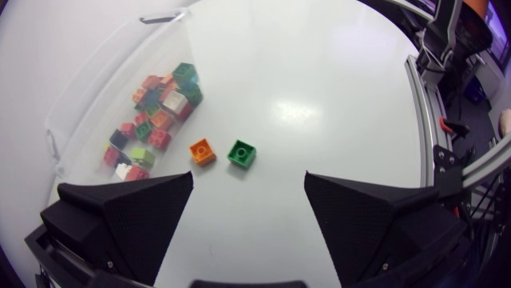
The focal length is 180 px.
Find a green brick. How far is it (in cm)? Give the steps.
Position in the image: (242, 154)
Edges: (237, 164), (247, 144)
Size in pixels = √((247 − 237)² + (164 − 144)²) = 22 px
True size ≈ 3.4 cm
Depth = focal length × true size / size in pixels = 180 × 3.4 / 22 = 27.8 cm
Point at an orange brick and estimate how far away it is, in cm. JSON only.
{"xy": [203, 154], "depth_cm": 27.0}
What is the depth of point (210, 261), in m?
0.21
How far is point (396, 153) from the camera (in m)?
0.24
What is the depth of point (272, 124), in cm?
30.1
